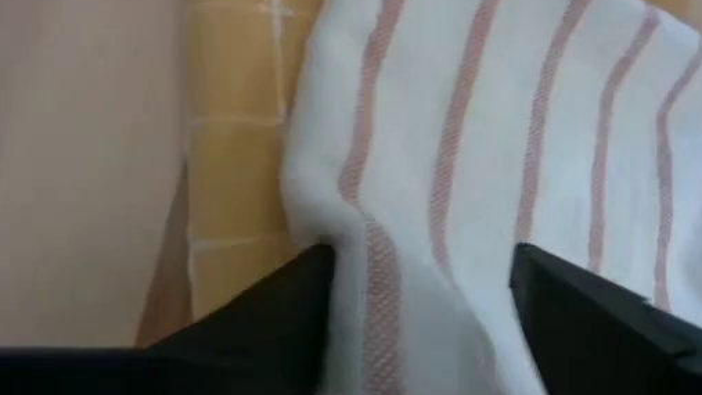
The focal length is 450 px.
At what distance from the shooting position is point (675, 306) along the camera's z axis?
18.0 centimetres

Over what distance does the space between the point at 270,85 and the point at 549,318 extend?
3.66 inches

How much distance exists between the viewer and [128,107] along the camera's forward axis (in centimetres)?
12.2

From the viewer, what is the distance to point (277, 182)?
4.86 inches

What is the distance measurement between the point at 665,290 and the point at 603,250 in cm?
3.8

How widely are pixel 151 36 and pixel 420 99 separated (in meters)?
0.083

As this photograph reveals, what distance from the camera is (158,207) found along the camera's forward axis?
0.399 ft

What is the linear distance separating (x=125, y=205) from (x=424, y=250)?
8.3 cm

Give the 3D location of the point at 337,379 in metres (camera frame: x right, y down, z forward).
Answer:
(-0.003, 0.040, 0.100)

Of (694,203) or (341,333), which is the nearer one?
(341,333)

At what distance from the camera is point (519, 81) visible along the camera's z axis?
0.166 metres

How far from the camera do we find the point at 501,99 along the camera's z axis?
162 mm

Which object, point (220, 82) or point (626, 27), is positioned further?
point (626, 27)

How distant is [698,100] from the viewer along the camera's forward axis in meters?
0.200

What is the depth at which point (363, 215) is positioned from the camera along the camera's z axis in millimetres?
118

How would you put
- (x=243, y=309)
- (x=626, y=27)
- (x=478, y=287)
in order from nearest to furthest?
(x=243, y=309)
(x=478, y=287)
(x=626, y=27)

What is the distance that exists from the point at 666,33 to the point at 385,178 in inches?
6.09

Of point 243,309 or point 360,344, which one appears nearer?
point 243,309

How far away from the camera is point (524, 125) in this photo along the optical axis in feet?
0.540

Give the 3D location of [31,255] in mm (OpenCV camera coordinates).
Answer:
(-77, 14, 111)

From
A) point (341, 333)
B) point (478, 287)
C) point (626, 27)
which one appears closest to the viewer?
point (341, 333)

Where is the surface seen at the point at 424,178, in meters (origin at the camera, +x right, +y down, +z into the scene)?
(0.024, -0.006, 0.144)

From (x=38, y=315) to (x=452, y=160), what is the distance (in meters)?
0.123
